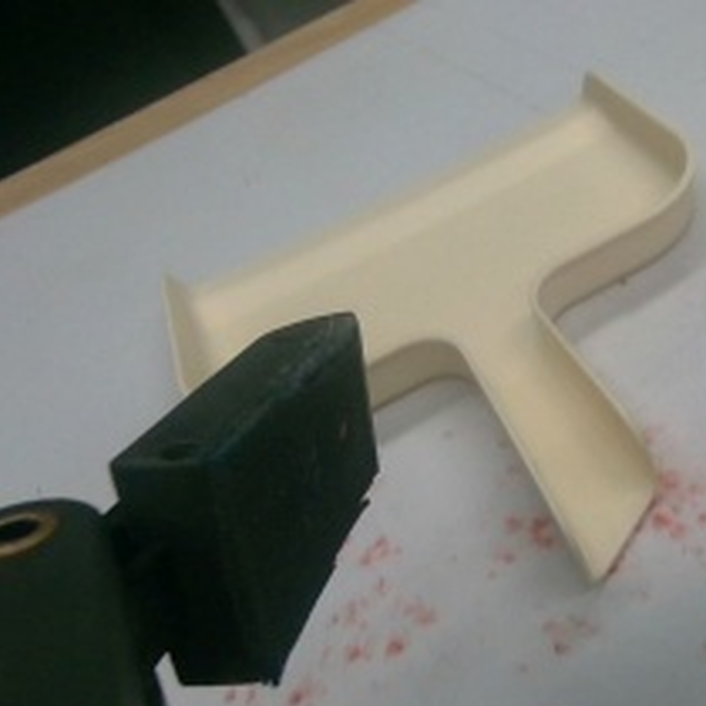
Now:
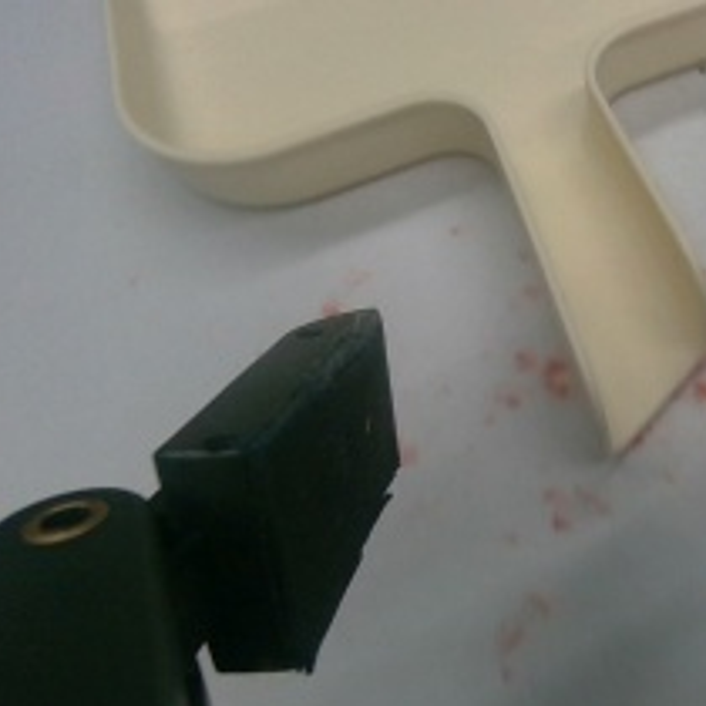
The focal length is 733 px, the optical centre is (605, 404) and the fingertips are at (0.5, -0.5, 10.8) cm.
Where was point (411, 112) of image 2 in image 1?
[403, 351]
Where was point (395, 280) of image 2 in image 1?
[403, 479]
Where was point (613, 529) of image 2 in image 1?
[604, 644]
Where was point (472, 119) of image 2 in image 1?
[450, 348]
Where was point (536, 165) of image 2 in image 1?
[503, 372]
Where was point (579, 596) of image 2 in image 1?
out of view
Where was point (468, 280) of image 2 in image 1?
[462, 469]
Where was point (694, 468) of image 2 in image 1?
[662, 583]
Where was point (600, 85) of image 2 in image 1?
[542, 307]
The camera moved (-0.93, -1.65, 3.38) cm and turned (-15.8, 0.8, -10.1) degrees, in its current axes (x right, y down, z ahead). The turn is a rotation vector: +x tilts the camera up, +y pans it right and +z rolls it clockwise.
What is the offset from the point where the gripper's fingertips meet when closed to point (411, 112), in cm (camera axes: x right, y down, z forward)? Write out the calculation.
Match in image 1: (403, 351)
Lens distortion: small, but there's too little parallax to triangulate reliably
Depth by eye ≈ 16.1 cm
Right of the camera = (x - centre x) × depth / focal length = (411 - 605) × 16.1 / 733 = -4.3 cm
Down from the camera = (y - centre y) × depth / focal length = (112 - 404) × 16.1 / 733 = -6.4 cm
From the fingertips = (right, down, depth) - fingertips = (-4.3, -6.4, 16.1) - (0.5, -0.5, 10.8) = (-4.8, -5.9, 5.3) cm
Between the fingers? no
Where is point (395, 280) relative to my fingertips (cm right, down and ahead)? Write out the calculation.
Match in image 1: (403, 479)
Lens distortion: small
Without the rotation = (403, 479) rotated by (15.8, -0.8, 10.1) degrees = (396, 238)
Shift in y = 238 - 280 = -42 px
Pixels from centre = 238 - 404 = -166 px
Depth = (focal length × move down - pixels from centre × move ahead) / shift = (733 × (-1.65) - (-166) × 3.38) / (-42) = (-1209.45 - (-561.08)) / (-42) = -648.37 / (-42) = 15.4 cm
Right of the camera = (x - centre x) × depth / focal length = (395 - 605) × 15.4 / 733 = -4.4 cm
Down from the camera = (y - centre y) × depth / focal length = (280 - 404) × 15.4 / 733 = -2.6 cm
From the fingertips = (right, down, depth) - fingertips = (-4.4, -2.6, 15.4) - (0.5, -0.5, 10.8) = (-4.9, -2.1, 4.6) cm
Between the fingers? no
